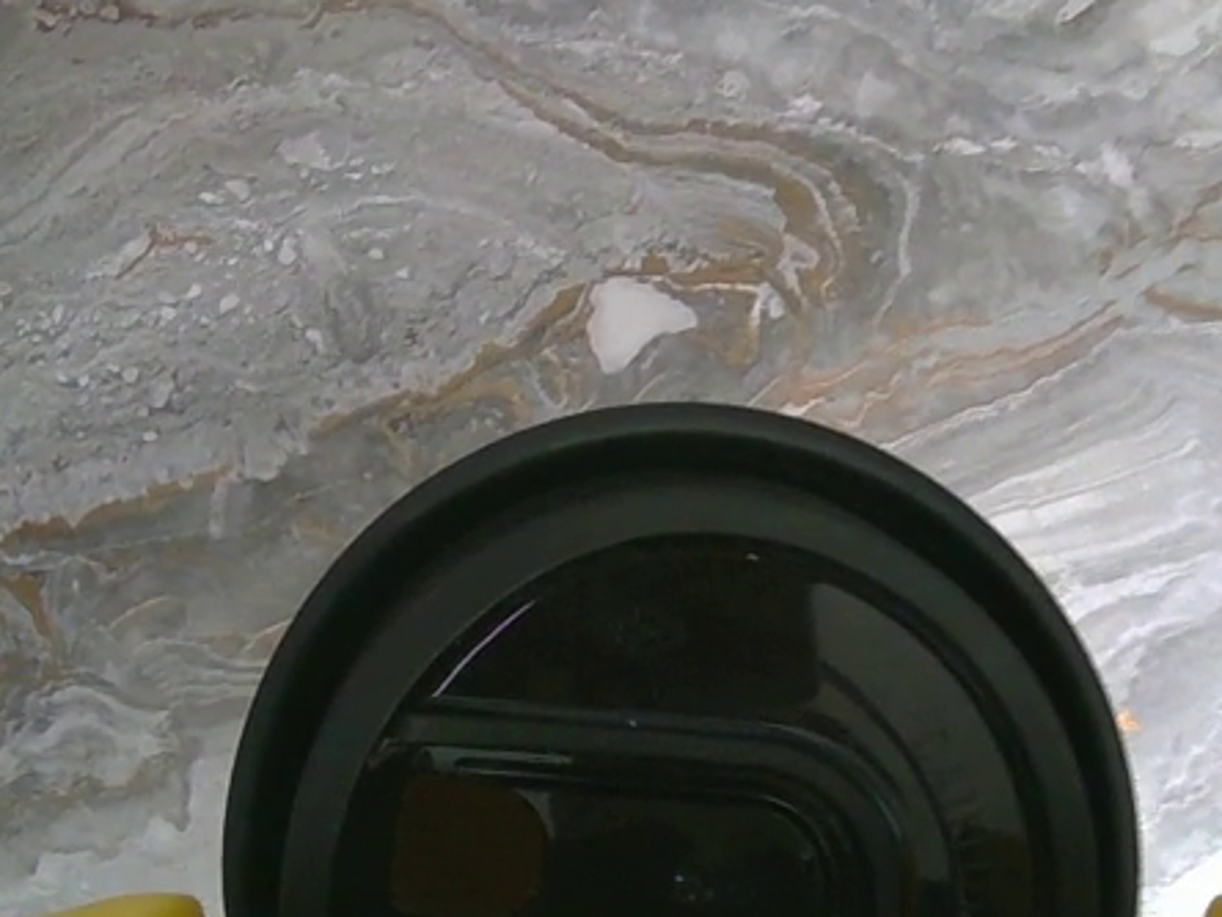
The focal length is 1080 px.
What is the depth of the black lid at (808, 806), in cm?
9.7
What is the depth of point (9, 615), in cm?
21.6
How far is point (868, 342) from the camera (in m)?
0.220
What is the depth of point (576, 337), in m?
0.220
